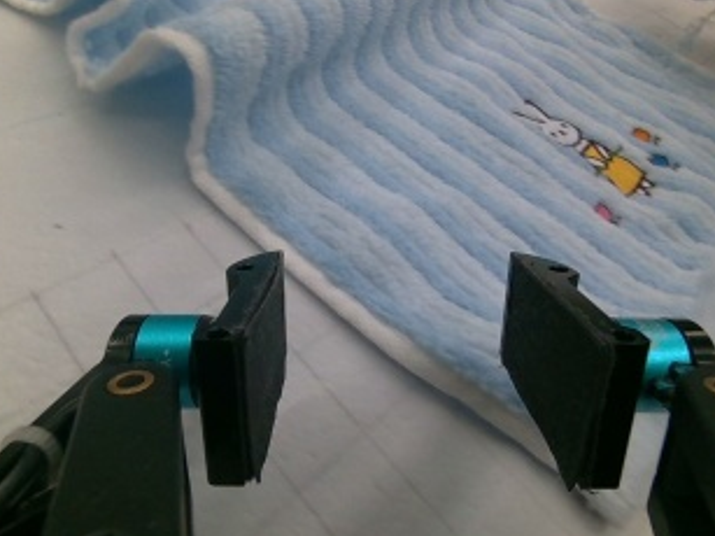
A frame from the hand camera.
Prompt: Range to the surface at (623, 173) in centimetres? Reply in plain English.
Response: Around 20.1 cm.

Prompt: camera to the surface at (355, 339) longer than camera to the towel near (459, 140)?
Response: no

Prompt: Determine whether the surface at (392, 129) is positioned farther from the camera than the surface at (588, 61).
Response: no

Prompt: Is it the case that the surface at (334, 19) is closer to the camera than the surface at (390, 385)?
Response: no

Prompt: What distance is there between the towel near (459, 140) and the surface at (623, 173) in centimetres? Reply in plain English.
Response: roughly 6.9 cm

